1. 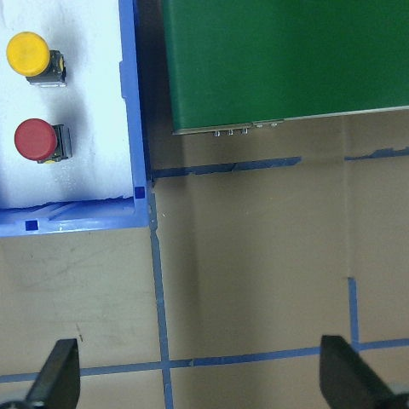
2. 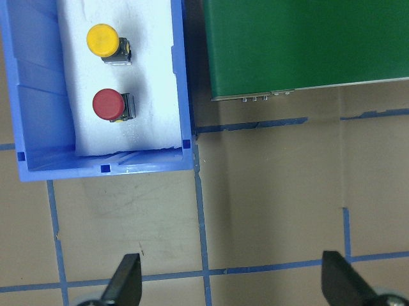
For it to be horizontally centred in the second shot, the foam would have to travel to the right.
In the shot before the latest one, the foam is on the left.
